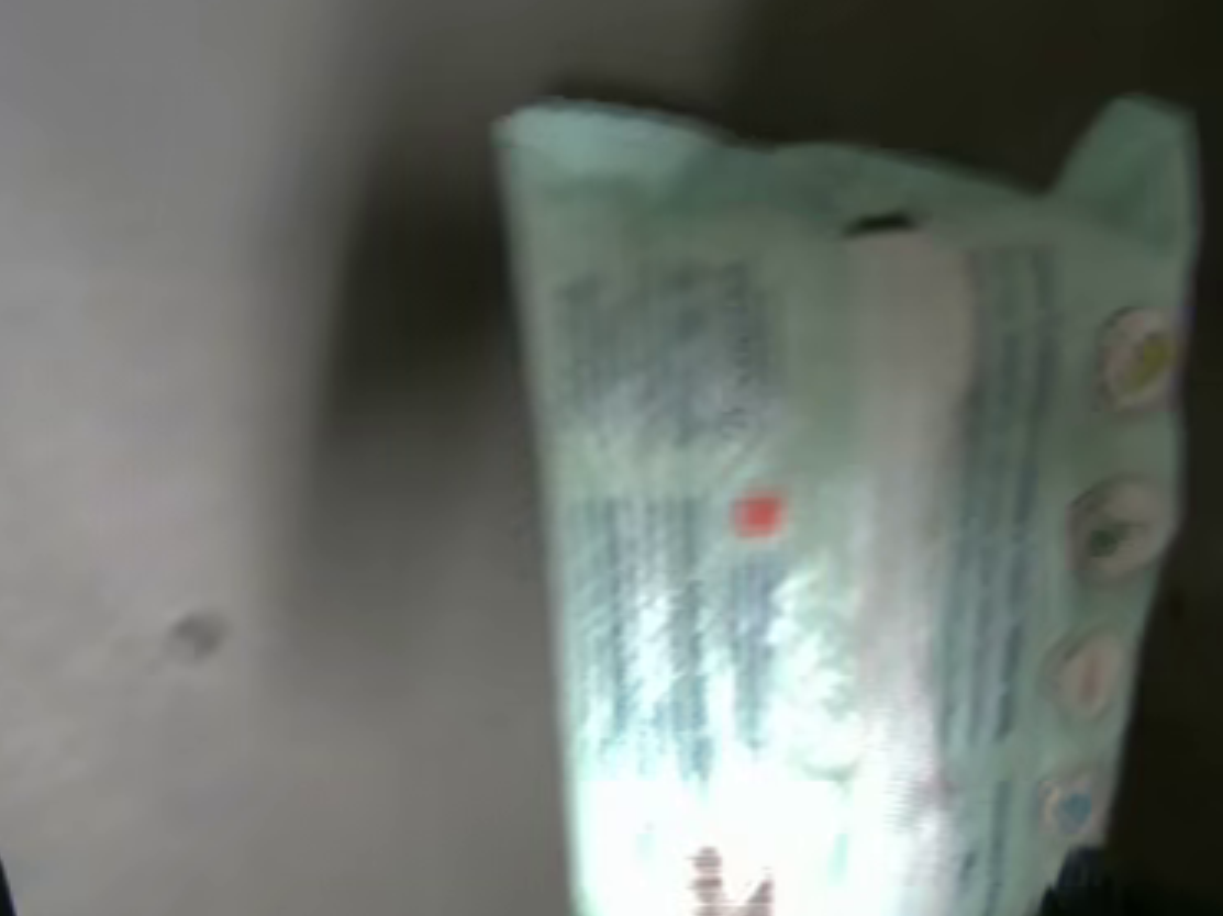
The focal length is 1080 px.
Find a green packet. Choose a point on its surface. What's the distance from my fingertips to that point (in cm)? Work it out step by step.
Where the fingertips would meet: pixel (508, 910), depth ~ 9.5 cm
Green packet: pixel (858, 337), depth ~ 11.7 cm
Ahead = object depth - fingertip depth = 11.7 - 9.5 = 2.2 cm
Right of the fingertips ~ 3.8 cm
Down from the fingertips ~ -5.5 cm
Total distance = sqrt(ahead**2 + right**2 + down**2) = sqrt(2.2**2 + 3.8**2 + (-5.5)**2) = 7.0 cm
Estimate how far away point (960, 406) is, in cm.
11.7
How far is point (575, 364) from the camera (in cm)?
12.6
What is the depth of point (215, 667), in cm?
15.1
